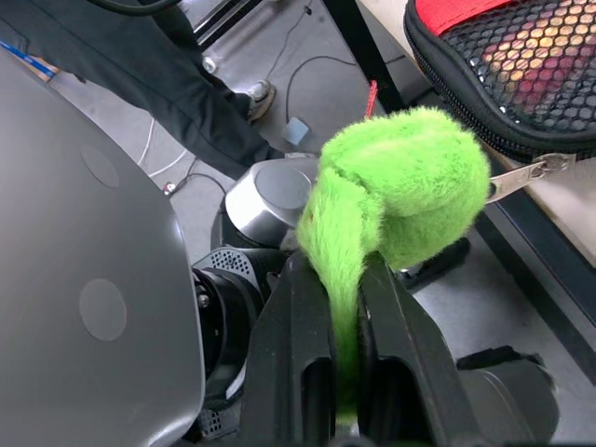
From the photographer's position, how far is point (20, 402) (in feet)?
0.325

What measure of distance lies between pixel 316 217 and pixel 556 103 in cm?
15.5

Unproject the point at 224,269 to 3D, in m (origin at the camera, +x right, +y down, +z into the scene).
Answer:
(-0.049, 0.034, 0.266)

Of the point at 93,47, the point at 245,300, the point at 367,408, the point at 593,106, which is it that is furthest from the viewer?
the point at 93,47

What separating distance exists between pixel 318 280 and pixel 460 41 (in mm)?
190

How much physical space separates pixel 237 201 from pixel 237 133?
610 millimetres

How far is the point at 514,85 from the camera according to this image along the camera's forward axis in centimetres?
17.8

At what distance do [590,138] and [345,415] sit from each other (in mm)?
164

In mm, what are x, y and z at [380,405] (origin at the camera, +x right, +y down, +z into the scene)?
(15, 32, 63)

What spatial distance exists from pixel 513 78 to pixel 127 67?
68.2 cm

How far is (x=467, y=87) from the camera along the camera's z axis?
7.50 inches

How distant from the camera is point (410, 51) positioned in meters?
0.238

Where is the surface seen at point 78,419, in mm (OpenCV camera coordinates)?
(-62, 57, 105)

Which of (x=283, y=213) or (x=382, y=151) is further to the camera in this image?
(x=283, y=213)

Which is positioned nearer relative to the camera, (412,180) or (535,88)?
(412,180)

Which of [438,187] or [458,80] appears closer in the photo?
[438,187]

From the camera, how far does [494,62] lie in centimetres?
18.5

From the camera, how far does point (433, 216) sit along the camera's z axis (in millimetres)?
87

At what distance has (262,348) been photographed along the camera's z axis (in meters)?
0.063

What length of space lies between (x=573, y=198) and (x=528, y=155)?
0.104 feet

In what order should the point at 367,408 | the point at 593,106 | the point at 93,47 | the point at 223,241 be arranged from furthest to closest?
the point at 93,47
the point at 223,241
the point at 593,106
the point at 367,408

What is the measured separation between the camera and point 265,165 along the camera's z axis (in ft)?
1.068

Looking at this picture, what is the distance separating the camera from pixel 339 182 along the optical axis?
76mm
